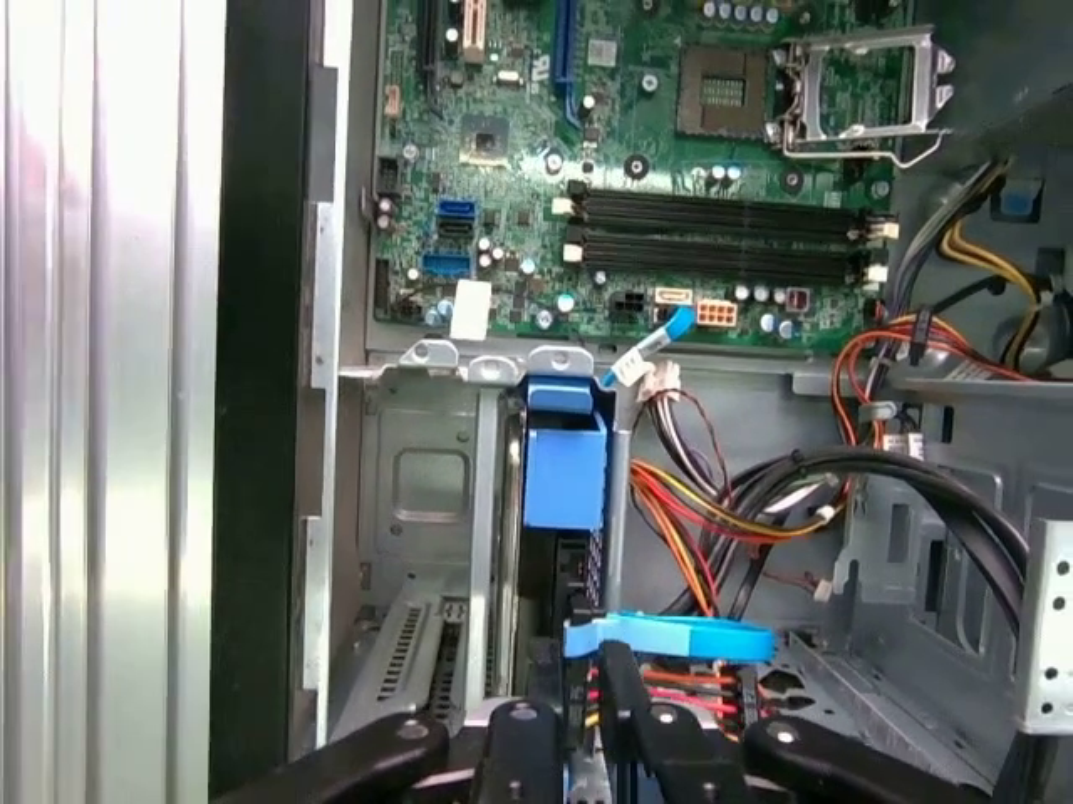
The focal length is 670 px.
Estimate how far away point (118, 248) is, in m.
0.316
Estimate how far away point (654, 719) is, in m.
0.108
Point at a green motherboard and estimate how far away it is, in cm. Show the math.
Location: (575, 158)
Endpoints: (378, 156), (891, 178)
Apparent size = √((891 − 378)² + (178 − 156)²) = 513 px
Actual size ≈ 24.3 cm
Depth = focal length × actual size ÷ apparent size = 670 × 24.3 ÷ 513 = 31.7 cm
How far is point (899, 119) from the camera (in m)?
0.306
